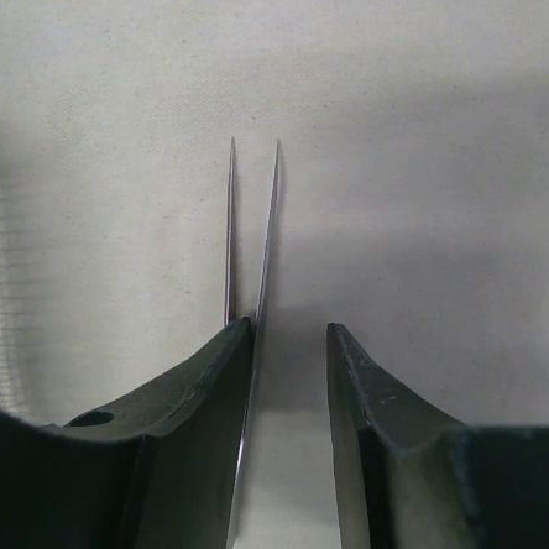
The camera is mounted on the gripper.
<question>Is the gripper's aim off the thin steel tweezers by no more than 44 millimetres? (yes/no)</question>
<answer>yes</answer>
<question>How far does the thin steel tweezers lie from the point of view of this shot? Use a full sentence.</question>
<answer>The camera sees the thin steel tweezers at a depth of 149 millimetres.</answer>
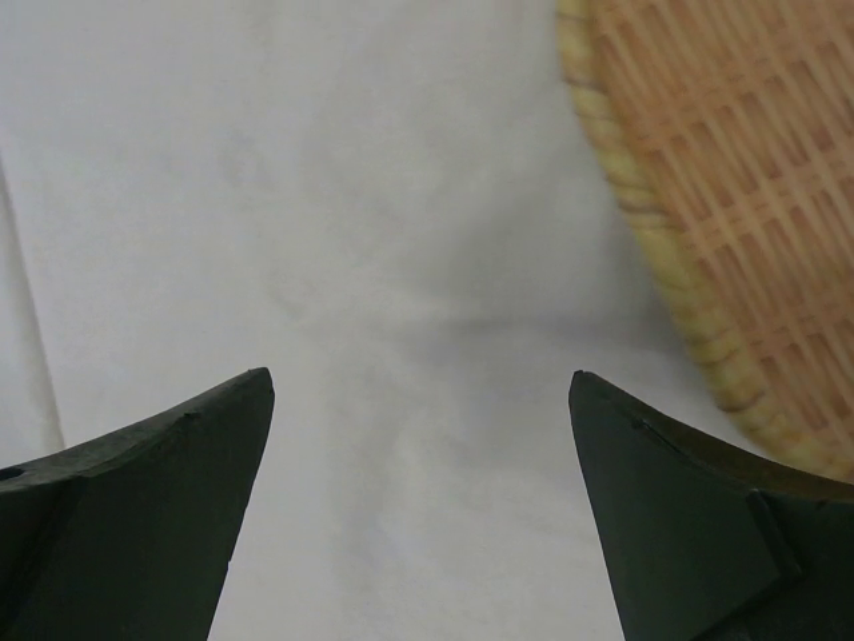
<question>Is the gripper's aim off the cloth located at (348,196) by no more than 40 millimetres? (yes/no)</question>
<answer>yes</answer>
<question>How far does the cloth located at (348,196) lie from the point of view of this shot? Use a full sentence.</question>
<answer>The camera sees the cloth located at (348,196) at a depth of 193 millimetres.</answer>
